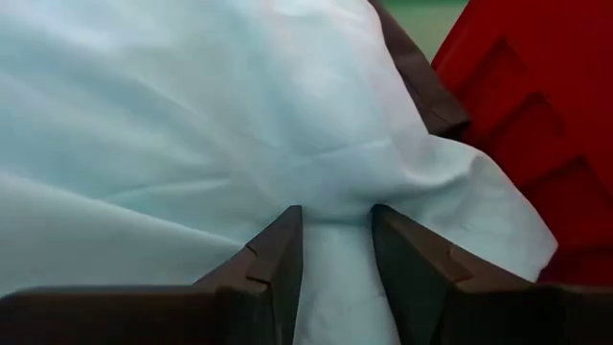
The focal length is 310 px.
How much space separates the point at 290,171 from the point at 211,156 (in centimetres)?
3.0

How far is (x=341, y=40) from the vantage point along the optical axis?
4.84 inches

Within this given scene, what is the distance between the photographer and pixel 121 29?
0.128m

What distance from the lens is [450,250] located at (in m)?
0.072

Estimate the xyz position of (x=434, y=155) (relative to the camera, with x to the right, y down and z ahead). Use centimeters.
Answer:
(5.1, -0.7, 12.4)

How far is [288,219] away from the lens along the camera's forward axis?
92 millimetres

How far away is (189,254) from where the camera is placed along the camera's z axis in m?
0.105

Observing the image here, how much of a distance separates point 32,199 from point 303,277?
9.4cm

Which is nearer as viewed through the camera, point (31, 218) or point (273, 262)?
point (273, 262)

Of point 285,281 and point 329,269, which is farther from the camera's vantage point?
point 329,269

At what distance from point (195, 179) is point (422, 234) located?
7.8cm

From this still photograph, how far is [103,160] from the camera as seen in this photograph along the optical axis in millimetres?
111

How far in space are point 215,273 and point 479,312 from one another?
0.049 metres

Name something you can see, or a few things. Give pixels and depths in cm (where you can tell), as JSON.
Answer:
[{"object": "dark cloth", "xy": [420, 91]}, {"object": "teal cloth", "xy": [334, 195], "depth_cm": 11.2}]

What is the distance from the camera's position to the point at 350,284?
0.105 metres

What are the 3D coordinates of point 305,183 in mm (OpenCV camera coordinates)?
(-1, 4, 114)

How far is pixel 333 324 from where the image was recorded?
0.329ft
